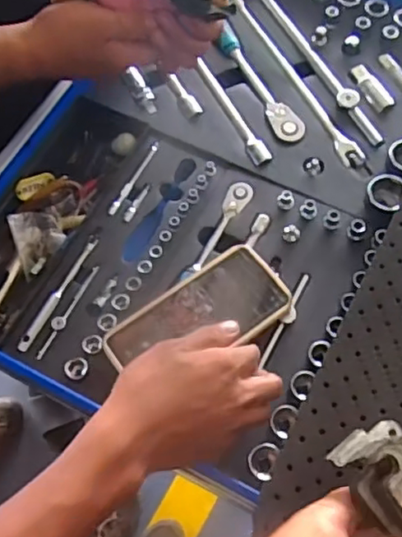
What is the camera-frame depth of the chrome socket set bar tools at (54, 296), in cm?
59.5
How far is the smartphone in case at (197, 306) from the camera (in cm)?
56.1
